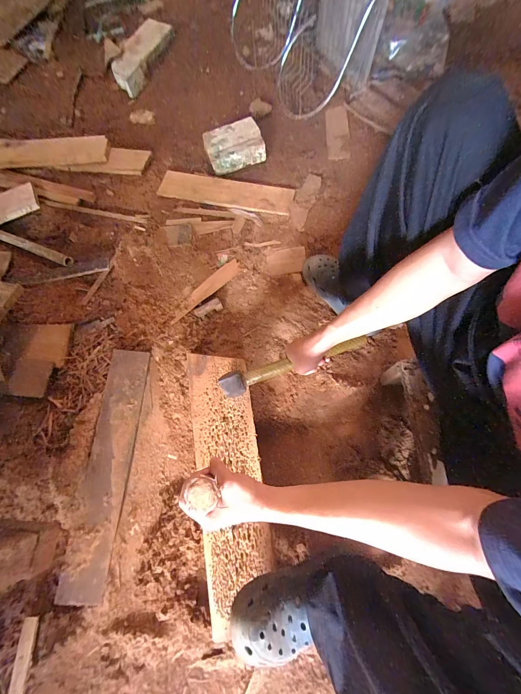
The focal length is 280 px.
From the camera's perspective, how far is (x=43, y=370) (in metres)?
0.671

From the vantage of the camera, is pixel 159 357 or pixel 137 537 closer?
pixel 137 537

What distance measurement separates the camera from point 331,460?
2.011 ft

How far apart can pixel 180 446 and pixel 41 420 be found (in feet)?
1.091

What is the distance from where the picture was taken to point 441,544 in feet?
0.863

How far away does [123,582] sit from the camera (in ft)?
1.715

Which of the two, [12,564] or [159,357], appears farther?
[159,357]

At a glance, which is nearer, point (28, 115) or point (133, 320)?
point (133, 320)

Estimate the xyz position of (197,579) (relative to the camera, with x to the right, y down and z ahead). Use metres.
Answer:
(-0.123, 0.450, 0.543)

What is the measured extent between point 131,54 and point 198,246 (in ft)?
3.139

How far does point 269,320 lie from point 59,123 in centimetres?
116.1

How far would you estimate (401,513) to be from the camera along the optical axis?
288mm

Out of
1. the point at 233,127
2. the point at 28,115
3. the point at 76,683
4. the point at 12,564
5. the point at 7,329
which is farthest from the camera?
the point at 28,115

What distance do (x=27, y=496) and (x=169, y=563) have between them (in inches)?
12.94

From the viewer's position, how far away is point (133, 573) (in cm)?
52.8

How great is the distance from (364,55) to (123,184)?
0.949 meters

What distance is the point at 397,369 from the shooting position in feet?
1.818

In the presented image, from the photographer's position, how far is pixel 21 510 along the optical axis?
0.569m

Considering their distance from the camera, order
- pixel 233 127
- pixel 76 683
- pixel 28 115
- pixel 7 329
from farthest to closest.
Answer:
pixel 28 115 > pixel 233 127 > pixel 7 329 > pixel 76 683

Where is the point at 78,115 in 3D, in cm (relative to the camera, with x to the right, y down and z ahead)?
(-67.1, -85.4, 103.2)

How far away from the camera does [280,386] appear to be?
0.658 meters

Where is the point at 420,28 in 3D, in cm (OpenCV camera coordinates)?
(65.7, -130.7, 115.0)

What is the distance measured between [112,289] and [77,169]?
0.453 m
